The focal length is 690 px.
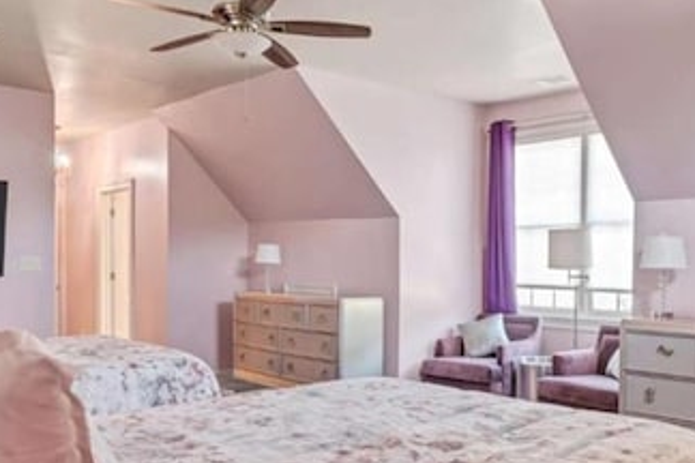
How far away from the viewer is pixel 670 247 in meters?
3.96

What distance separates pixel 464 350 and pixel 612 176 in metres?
1.86

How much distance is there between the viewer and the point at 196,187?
739 centimetres

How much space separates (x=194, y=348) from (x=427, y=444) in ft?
18.8

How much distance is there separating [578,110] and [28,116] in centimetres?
451

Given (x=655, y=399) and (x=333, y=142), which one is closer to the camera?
(x=655, y=399)

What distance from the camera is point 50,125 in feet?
20.1

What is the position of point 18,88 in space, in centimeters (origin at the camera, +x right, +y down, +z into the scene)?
(-267, -114, 595)

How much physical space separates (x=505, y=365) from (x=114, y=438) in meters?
3.71

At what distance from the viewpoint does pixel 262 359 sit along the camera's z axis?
6.79m

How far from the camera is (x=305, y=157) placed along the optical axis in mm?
6154

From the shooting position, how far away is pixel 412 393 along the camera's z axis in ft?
8.15

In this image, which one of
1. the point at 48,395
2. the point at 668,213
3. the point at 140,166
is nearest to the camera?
the point at 48,395

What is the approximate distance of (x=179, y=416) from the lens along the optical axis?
7.32ft

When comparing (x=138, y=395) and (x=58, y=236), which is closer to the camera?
(x=138, y=395)

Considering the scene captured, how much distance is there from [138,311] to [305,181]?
2542 millimetres

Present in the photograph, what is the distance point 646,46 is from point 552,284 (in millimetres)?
2641

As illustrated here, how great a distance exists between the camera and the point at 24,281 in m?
5.92

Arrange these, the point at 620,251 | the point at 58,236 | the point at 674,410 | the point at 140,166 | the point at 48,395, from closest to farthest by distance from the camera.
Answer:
1. the point at 48,395
2. the point at 674,410
3. the point at 620,251
4. the point at 140,166
5. the point at 58,236

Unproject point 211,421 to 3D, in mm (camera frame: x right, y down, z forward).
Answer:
(-421, 595, 2151)

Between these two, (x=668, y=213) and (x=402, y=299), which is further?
(x=402, y=299)

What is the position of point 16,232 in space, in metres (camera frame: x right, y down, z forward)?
(-2.70, 0.03, 5.91)

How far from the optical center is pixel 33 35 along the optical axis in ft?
15.0
